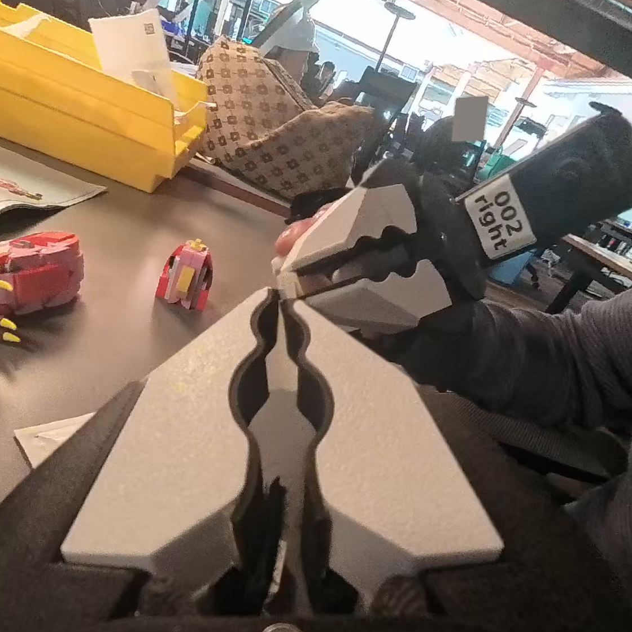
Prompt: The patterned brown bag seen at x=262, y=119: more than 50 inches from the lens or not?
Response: No.

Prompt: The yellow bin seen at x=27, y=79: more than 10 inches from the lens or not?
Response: Yes.

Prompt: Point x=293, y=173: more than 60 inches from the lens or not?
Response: No.

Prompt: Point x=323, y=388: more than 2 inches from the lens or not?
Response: Yes.

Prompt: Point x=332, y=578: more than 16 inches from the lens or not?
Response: No.

